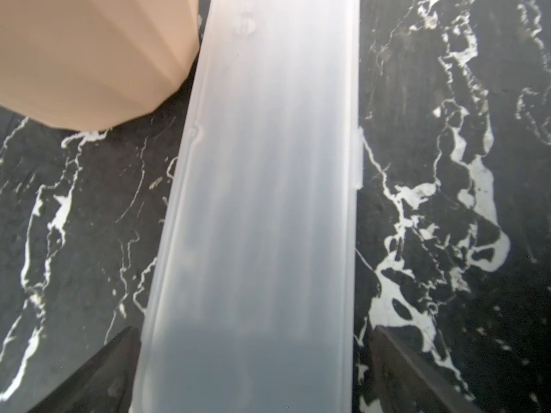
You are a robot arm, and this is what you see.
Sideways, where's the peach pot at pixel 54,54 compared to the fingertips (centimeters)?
Around 6.0 centimeters to the left.
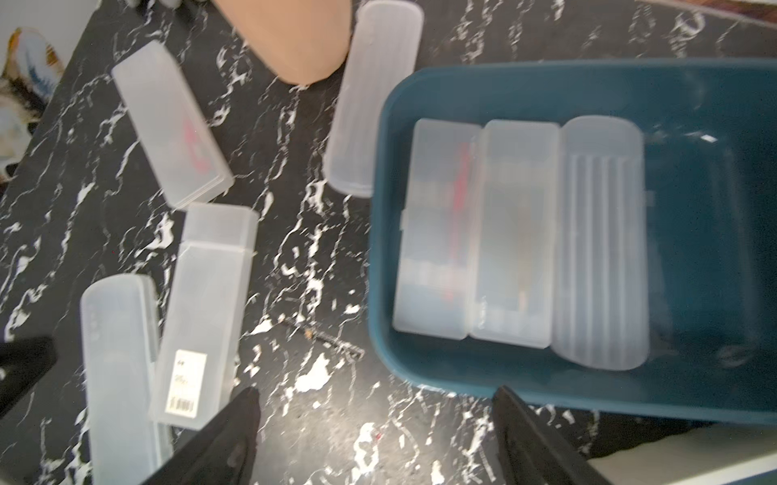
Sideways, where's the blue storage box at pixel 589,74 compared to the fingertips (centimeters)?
Around 17.8 centimeters to the right.
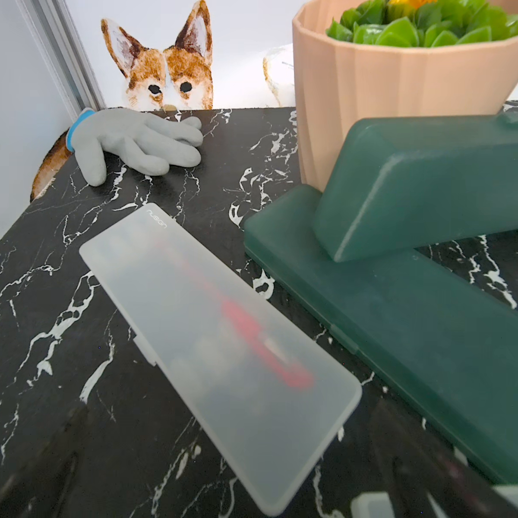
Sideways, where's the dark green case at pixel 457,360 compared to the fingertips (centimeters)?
Around 10.6 centimeters to the right.
